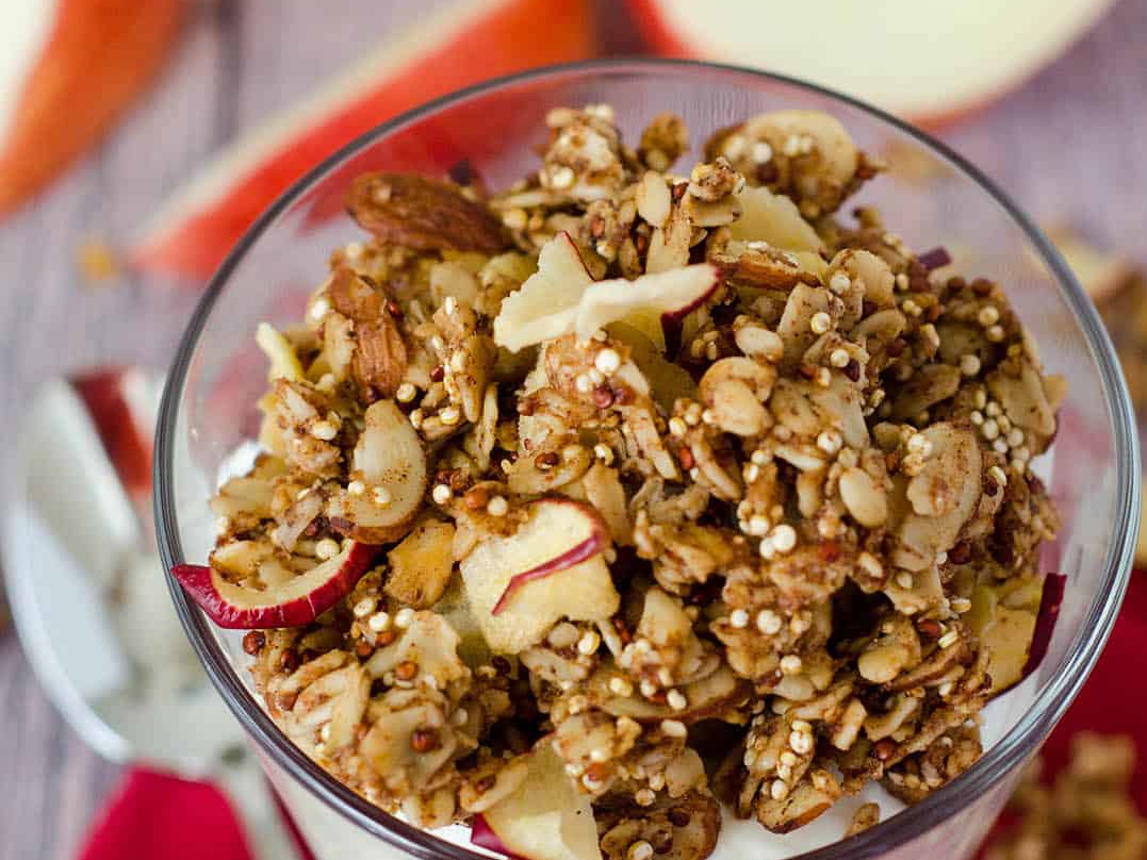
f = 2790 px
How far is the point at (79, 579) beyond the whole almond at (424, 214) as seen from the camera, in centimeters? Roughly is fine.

My estimate is 8 centimeters.

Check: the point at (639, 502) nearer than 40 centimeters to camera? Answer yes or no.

yes

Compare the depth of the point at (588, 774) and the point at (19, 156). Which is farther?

The point at (19, 156) sits farther back.

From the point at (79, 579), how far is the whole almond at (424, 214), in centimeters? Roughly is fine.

Approximately 10 centimeters.

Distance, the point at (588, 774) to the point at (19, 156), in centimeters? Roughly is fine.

My estimate is 19 centimeters.

